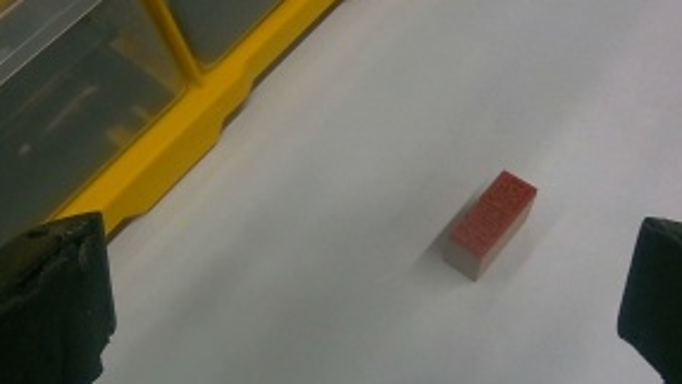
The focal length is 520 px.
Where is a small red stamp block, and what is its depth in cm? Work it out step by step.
Pixel: (480, 234)
Edge pixels: (454, 266), (524, 181)
Apparent size = √((524 − 454)² + (266 − 181)²) = 110 px
Actual size ≈ 4.0 cm
Depth = focal length × actual size / apparent size = 520 × 4.0 / 110 = 18.9 cm
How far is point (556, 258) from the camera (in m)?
0.196
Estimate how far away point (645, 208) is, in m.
0.200
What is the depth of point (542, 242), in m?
0.200
